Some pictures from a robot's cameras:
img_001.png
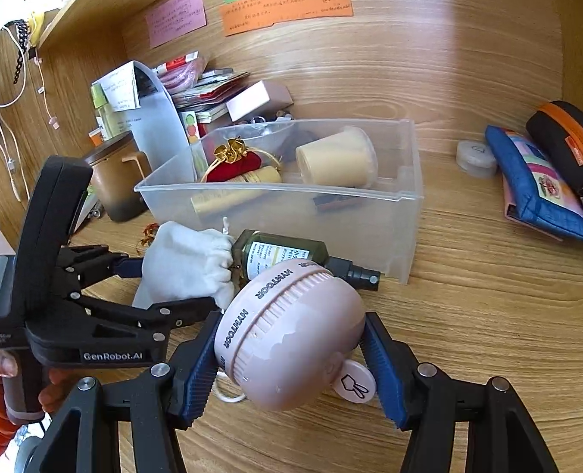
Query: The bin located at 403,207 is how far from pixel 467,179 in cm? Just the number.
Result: 22.2
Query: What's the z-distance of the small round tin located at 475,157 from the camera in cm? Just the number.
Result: 27.7
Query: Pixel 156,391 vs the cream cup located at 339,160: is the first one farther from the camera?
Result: no
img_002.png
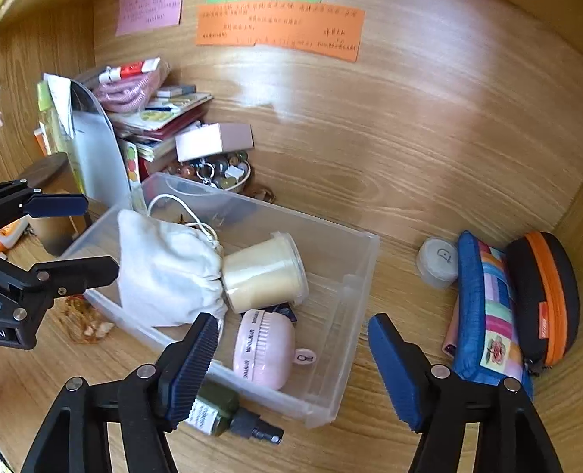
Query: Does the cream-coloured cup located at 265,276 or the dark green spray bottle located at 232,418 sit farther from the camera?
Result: cream-coloured cup
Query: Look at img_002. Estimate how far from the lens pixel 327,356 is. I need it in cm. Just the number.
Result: 22.4
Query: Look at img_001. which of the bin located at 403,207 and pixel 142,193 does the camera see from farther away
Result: pixel 142,193
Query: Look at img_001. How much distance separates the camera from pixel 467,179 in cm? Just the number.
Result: 28.5
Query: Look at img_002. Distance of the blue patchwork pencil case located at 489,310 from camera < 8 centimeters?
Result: no
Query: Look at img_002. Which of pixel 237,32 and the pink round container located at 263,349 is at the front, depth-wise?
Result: pink round container located at 263,349
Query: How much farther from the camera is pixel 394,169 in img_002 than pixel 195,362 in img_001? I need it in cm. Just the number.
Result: 21.7
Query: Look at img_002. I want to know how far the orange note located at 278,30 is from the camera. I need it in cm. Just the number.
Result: 23.3
